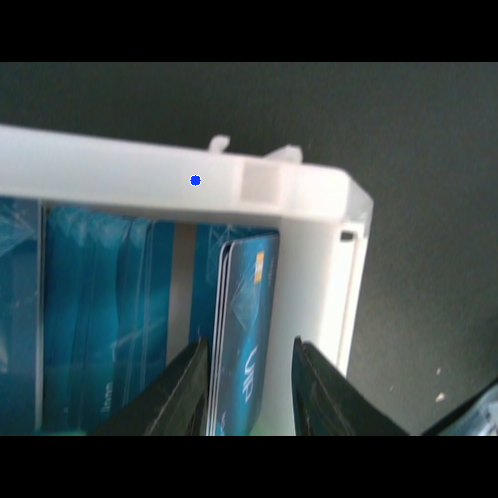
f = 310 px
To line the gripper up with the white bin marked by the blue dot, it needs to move 1.1 cm to the left.
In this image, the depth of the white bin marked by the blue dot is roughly 5.8 cm.
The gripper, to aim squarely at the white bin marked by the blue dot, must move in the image up.
